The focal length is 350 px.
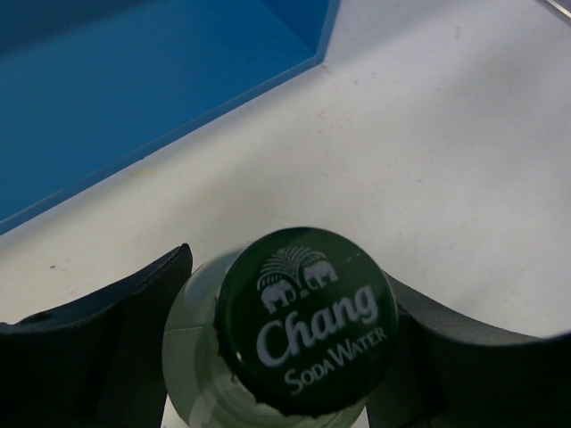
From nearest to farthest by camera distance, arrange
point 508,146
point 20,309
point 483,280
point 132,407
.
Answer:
point 132,407
point 20,309
point 483,280
point 508,146

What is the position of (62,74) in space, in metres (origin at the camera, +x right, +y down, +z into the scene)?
(-0.157, -0.100, 0.244)

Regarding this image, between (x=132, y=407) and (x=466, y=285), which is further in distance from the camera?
(x=466, y=285)

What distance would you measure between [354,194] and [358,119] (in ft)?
0.221

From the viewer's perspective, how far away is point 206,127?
255 mm

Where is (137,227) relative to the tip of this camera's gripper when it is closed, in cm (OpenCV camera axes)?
(-8.7, -1.0, 7.1)

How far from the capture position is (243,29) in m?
0.284

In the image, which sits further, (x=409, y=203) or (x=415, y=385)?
(x=409, y=203)

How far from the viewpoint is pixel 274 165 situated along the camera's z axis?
9.89 inches

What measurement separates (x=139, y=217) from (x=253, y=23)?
186 millimetres

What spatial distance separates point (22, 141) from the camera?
22.1 cm

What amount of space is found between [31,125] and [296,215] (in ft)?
0.604

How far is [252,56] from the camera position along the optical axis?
274 mm

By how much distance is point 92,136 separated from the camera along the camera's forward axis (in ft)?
0.752

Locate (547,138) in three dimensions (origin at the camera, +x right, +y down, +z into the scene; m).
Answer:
(0.228, -0.067, 0.299)

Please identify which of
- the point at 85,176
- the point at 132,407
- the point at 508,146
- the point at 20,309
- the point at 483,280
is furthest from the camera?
the point at 508,146

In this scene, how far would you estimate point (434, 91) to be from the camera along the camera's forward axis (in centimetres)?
30.1

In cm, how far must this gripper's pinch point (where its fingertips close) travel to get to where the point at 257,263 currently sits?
7.5

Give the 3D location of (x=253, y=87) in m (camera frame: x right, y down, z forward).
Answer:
(-0.023, -0.097, 0.264)

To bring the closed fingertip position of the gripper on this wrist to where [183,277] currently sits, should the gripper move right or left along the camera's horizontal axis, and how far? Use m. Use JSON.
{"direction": "left", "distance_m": 0.032}

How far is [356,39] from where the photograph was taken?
0.312 metres

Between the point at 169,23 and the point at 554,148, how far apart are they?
0.337 meters

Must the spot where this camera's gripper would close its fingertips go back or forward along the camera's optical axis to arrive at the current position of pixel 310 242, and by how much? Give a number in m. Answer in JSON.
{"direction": "back", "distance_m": 0.070}

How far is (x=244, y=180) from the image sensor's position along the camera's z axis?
24.3 centimetres

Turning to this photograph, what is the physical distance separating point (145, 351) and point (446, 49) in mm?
355

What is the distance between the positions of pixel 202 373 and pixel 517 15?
45.5cm

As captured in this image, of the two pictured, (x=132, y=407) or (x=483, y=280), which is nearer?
(x=132, y=407)
